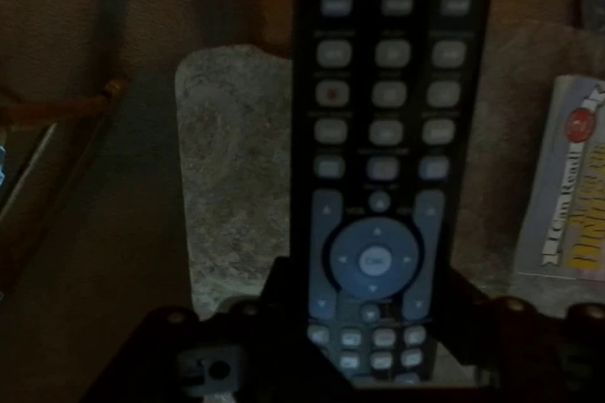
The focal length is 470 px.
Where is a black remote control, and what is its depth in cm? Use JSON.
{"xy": [388, 44], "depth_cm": 11.6}
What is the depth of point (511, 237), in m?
0.406
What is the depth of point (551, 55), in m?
0.367
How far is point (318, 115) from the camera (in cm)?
12.3
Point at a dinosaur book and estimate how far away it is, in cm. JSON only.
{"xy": [597, 235], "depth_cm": 37.9}
